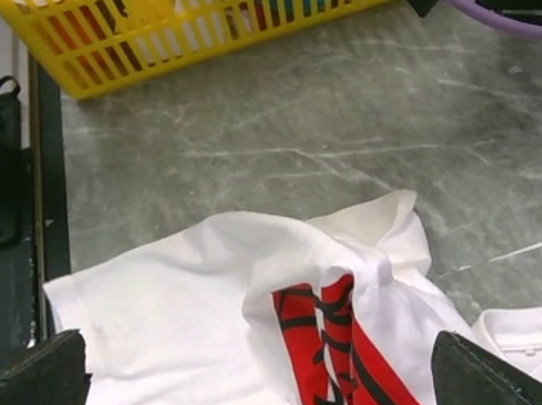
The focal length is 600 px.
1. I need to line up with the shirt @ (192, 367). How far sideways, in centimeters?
6 to the left
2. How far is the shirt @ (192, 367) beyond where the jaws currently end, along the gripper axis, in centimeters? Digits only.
15
